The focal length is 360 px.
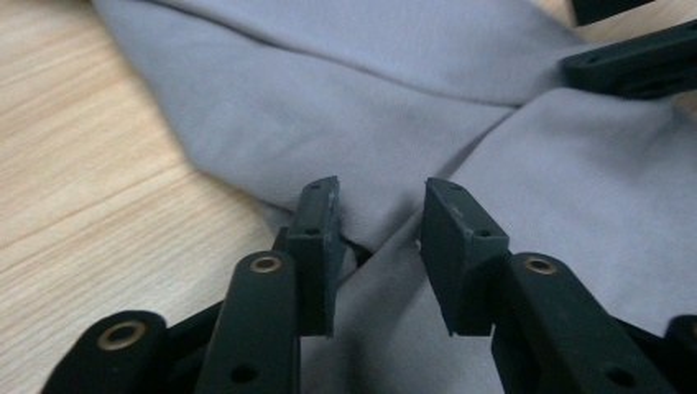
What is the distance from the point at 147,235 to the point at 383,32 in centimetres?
13.3

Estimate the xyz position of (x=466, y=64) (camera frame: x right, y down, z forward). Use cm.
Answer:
(5.4, -6.1, 16.3)

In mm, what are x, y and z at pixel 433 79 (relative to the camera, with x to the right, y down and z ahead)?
(37, -52, 156)

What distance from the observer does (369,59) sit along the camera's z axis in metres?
0.159

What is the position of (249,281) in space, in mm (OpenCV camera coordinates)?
(-19, 16, 67)

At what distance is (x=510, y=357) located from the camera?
6.6 cm

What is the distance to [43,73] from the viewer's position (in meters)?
0.152

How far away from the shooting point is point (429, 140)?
13.7cm

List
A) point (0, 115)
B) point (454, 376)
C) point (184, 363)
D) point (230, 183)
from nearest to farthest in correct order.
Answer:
point (184, 363) < point (454, 376) < point (230, 183) < point (0, 115)

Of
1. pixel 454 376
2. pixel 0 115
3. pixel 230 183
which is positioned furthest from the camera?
pixel 0 115

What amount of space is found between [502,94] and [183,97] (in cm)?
13.1

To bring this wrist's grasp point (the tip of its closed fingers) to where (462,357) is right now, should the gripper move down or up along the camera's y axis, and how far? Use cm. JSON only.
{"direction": "down", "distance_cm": 3.3}

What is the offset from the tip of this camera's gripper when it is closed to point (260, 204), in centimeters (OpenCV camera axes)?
(-3.8, -0.5, 0.1)

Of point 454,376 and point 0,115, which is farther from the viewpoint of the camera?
point 0,115

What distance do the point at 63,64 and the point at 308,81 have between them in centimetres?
10.9

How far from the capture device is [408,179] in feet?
0.411

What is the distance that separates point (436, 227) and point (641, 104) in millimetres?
104

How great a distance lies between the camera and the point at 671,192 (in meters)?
0.123

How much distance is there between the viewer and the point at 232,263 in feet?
0.398

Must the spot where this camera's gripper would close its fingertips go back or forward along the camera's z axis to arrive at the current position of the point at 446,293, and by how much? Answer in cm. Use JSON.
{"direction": "back", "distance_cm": 3.2}

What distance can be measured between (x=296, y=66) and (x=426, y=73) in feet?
0.188

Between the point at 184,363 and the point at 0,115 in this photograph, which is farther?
the point at 0,115

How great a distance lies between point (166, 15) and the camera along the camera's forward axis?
158 mm

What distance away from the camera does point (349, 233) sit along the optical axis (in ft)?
0.354

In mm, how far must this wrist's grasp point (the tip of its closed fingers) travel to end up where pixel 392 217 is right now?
4

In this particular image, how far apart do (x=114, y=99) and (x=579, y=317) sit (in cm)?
17.4

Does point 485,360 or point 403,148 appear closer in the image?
point 485,360
